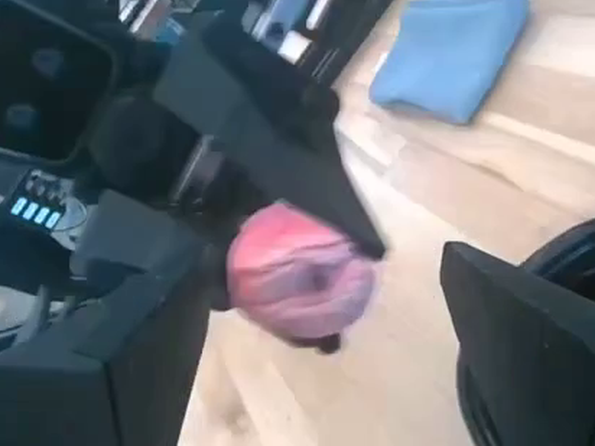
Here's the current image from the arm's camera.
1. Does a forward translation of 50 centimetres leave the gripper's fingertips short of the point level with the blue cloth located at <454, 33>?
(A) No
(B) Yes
(A)
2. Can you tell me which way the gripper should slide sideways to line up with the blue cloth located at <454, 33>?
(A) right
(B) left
(A)
